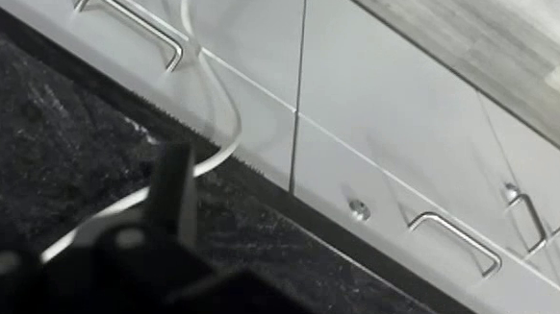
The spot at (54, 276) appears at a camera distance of 11.4 centimeters.
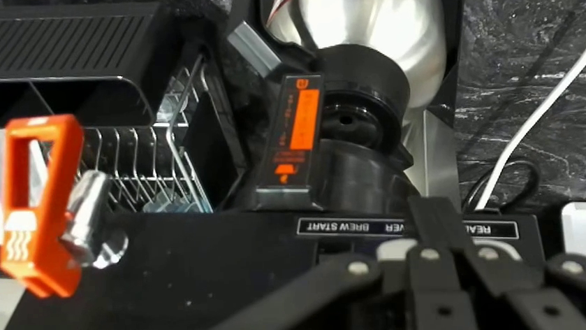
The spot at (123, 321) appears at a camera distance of 20.3 centimeters.
